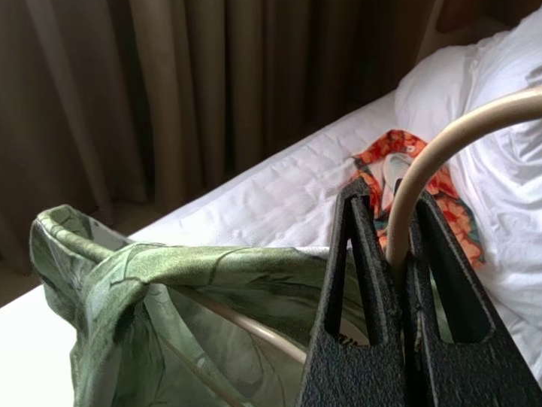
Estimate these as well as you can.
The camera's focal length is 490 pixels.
Of the two, the surface at 364,117 and the surface at 68,41, the farther is the surface at 68,41.
From the viewpoint of this photo, the surface at 383,146 is 1.21 m away.
The distance between the lens and the surface at 295,3 is 1.88 m.
